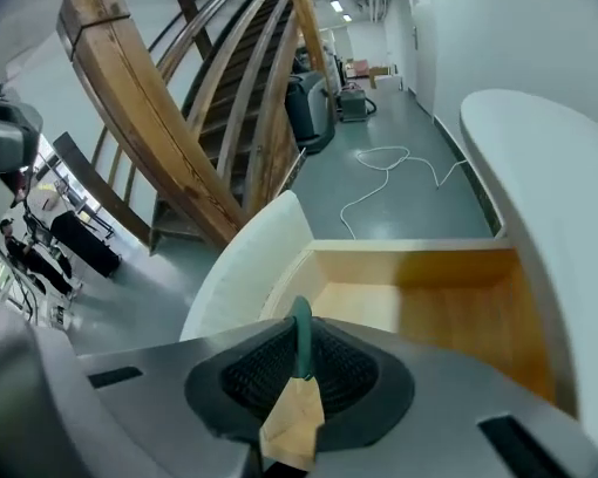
1. I'm checking: the spot at (x=401, y=125) further than 300 centimeters from the camera?
no
2. distance from camera to the spot at (x=399, y=195)? [centimetres]
101.1
3. Tell me the distance from the viewpoint to the spot at (x=372, y=188). [centimetres]
111.7
4. distance from camera to the open drawer at (x=447, y=313)? [centimetres]
19.8
